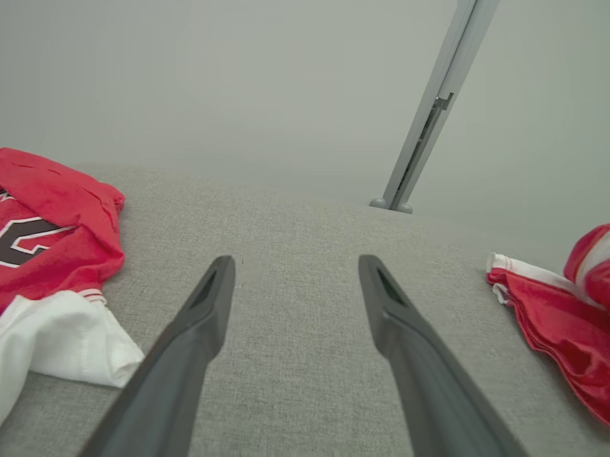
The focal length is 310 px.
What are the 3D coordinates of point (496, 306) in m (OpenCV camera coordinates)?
(0.174, 0.072, 0.284)

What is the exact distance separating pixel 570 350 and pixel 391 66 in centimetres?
56.0

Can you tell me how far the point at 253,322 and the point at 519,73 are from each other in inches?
28.28

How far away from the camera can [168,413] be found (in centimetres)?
6.0

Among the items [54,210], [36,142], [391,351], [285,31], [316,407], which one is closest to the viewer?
[391,351]

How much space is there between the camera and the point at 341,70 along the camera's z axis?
2.003ft

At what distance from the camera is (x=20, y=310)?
15.6 cm

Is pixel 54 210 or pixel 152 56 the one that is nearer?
pixel 54 210

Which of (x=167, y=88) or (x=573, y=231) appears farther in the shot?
(x=573, y=231)

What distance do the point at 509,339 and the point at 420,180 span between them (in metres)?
0.547

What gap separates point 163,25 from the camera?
561 mm

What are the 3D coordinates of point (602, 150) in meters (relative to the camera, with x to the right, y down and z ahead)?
(0.684, -0.180, 0.693)

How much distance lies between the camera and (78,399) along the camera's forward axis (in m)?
0.157

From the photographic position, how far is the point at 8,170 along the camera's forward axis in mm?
276

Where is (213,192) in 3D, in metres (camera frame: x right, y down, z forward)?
(-0.109, -0.042, 0.374)

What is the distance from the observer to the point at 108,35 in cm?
56.6

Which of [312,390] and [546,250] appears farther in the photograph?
[546,250]

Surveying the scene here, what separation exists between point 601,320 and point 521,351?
76mm

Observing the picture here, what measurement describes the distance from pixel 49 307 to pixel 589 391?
322 mm

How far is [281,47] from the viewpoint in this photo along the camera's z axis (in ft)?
1.926

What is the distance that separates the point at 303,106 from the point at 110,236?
51.5cm

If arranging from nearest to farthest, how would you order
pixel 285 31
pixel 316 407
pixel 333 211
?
pixel 316 407 < pixel 333 211 < pixel 285 31

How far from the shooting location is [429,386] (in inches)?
2.50
